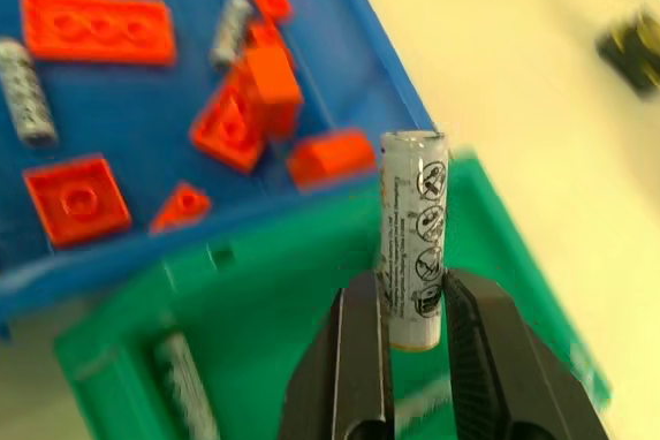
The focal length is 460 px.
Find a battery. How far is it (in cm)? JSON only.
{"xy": [414, 176], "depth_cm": 9.1}
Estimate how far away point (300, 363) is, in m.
0.068
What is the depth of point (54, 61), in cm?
19.9
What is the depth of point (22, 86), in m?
0.184
